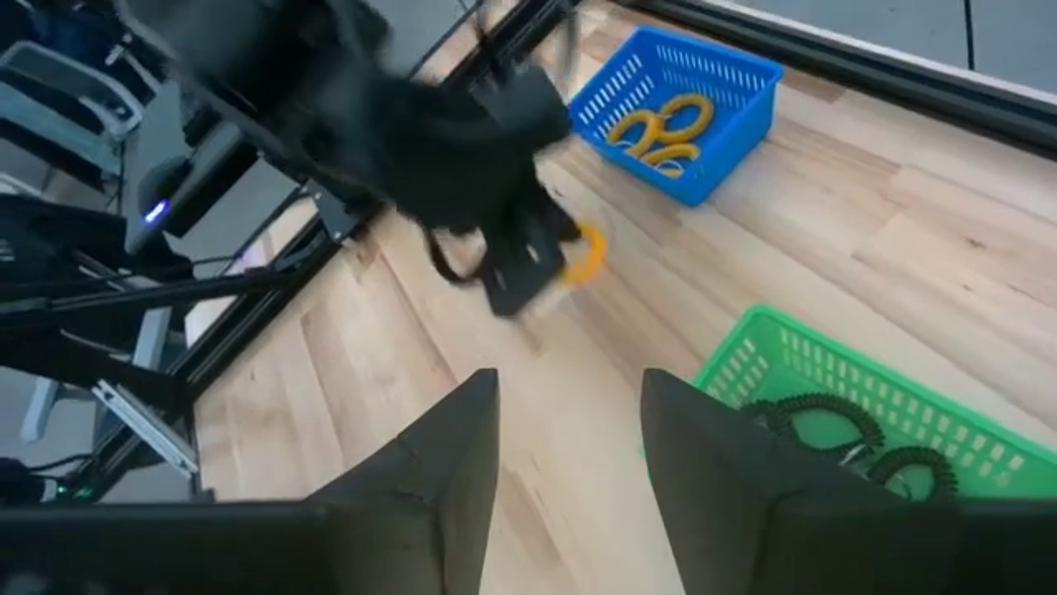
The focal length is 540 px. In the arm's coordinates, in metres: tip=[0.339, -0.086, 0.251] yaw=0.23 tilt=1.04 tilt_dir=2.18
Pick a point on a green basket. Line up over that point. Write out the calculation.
Green basket: pixel (777, 361)
Spot straight below the gripper: (791, 548)
Error right in the image: about 0.019 m (measured parallel to the ground, though from here the point appears left of the landing spot)
Error up in the image: about 0.103 m
Image right, in the arm's axes = (cos(yaw), sin(yaw)) = (cos(0.23), sin(0.23)) = (0.974, 0.228)
Image up, in the arm's axes = (-sin(yaw), cos(yaw)) = (-0.228, 0.974)
Move = error right * image right + error up * image up = 0.019 * (0.974, 0.228) + 0.103 * (-0.228, 0.974) = (-0.005, 0.105) m
New position = tip + move = (0.339, -0.086) + (-0.005, 0.105) = (0.334, 0.019) m
Length of the move = sqrt((-0.005)^2 + 0.105^2) = 0.105 m
Lined up before the move (within 0.02 m)? 0.105 >= 0.02, so no
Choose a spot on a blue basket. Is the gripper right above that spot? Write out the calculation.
Blue basket: pixel (666, 65)
Spot straight below the gripper: (791, 548)
Error right in the image: about -0.002 m
Error up in the image: about 0.391 m
Image right, in the arm's axes = (cos(yaw), sin(yaw)) = (cos(0.23), sin(0.23)) = (0.974, 0.228)
Image up, in the arm's axes = (-sin(yaw), cos(yaw)) = (-0.228, 0.974)
Move = error right * image right + error up * image up = -0.002 * (0.974, 0.228) + 0.391 * (-0.228, 0.974) = (-0.091, 0.380) m
New position = tip + move = (0.339, -0.086) + (-0.091, 0.380) = (0.248, 0.294) m
Length of the move = sqrt((-0.091)^2 + 0.380^2) = 0.391 m
Lined up (within 0.02 m)? 0.391 >= 0.02, so no
